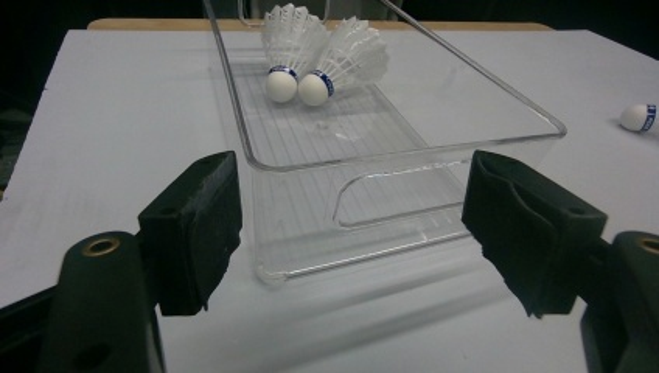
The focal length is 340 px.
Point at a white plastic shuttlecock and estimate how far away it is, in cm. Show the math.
Pixel: (353, 61)
Edges: (322, 53), (368, 83)
Size in pixels = √((368 - 322)² + (83 - 53)²) = 55 px
Actual size ≈ 4.8 cm
Depth = focal length · actual size / size in pixels = 340 · 4.8 / 55 = 29.7 cm
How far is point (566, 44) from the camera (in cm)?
55.0
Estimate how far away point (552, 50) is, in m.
0.52
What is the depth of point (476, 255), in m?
0.20
